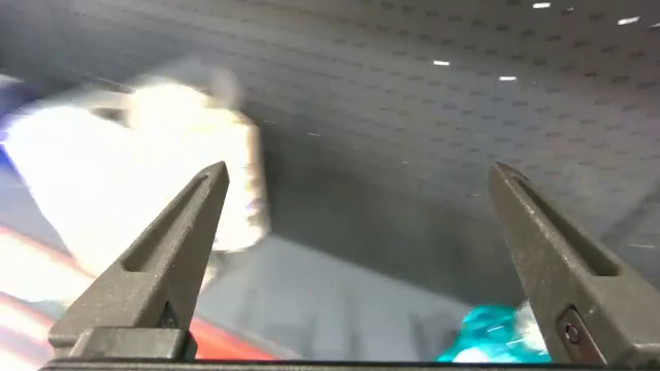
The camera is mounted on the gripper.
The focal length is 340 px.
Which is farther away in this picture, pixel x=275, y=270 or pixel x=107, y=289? Pixel x=275, y=270
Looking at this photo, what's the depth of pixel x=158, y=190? 267 mm
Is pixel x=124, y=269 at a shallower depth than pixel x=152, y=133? Yes
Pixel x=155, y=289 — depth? 75 mm
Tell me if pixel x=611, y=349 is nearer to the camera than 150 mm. Yes
